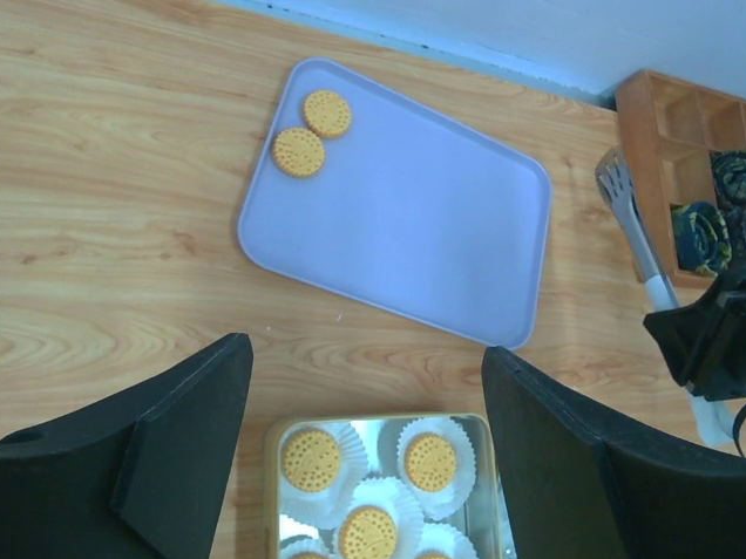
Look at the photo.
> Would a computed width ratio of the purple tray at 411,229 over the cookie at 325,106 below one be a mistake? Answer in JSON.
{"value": "yes"}
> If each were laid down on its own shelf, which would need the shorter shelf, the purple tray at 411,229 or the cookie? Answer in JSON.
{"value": "the cookie"}
